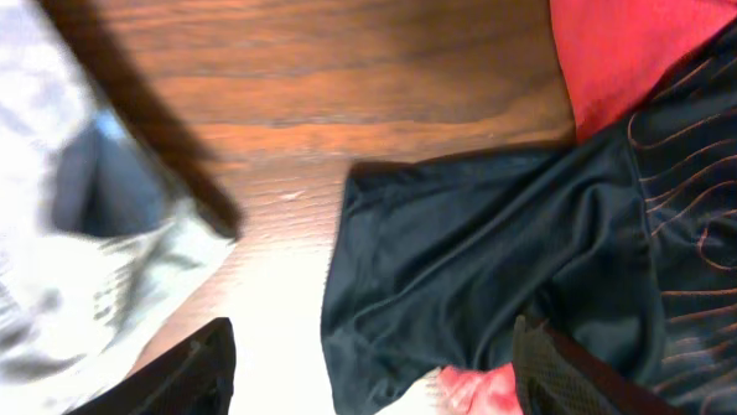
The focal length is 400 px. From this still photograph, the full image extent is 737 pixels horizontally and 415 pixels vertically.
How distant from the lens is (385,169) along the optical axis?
0.692 feet

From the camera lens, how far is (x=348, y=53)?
0.663ft

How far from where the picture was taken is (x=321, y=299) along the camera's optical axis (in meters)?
0.224

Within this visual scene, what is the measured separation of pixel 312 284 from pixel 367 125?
3.58 inches

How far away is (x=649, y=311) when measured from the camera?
0.616 feet

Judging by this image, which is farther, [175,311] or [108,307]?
[175,311]

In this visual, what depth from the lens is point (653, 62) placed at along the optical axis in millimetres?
185

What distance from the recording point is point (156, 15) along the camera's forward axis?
0.203 meters

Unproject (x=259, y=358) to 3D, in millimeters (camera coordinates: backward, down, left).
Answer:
(-230, 86, 62)

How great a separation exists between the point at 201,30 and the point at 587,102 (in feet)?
0.650

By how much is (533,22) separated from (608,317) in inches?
5.90

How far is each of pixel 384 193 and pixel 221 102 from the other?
9.8 cm

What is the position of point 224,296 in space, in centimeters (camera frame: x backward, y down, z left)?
(-22.6, 5.0, 8.0)

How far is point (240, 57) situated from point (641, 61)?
195mm

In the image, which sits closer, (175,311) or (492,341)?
(492,341)

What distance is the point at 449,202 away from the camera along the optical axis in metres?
0.210

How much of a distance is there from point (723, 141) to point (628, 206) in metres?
0.050

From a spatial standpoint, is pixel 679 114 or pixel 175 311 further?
pixel 175 311

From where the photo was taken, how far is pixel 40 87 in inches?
7.80

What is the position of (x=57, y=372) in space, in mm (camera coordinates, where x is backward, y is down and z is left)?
(-210, 86, 162)

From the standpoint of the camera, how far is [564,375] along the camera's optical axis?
70 millimetres
